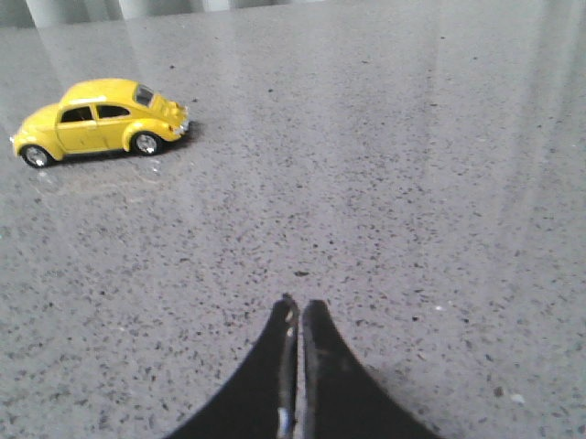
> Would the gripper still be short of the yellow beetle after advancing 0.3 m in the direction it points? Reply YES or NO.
NO
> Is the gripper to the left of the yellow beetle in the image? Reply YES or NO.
NO
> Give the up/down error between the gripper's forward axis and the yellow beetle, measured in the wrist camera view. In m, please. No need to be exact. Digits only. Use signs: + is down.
-0.03
